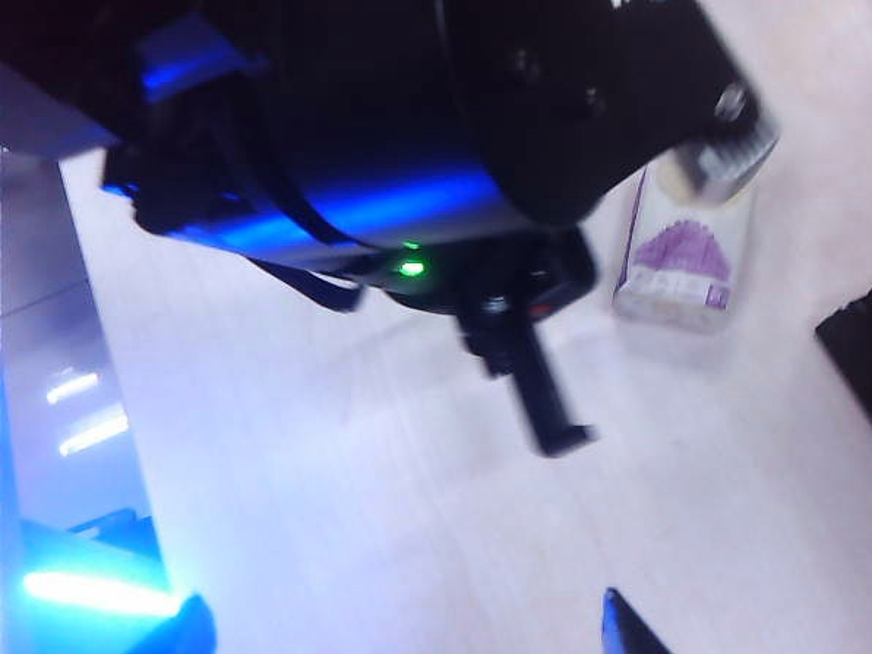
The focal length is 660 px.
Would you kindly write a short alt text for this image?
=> A blurry view of a dark robotic device lit in blue above a pale table, with a white and purple package nearby.
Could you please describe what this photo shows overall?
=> A dark robotic arm or gripper with a small green light reaches over a pale tabletop, with blue light reflecting off its body. A white and purple package lies on the table to the right, partly hidden by the arm. At the lower left there is a bright blue-white glow, and beyond the table's edge is a shiny floor.
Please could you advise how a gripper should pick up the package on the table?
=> Move the dark arm clear of it first, then grip the package gently by its two long sides so it isn't crushed.
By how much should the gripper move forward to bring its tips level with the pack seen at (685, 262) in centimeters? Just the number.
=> 22.4
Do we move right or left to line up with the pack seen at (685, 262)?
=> right
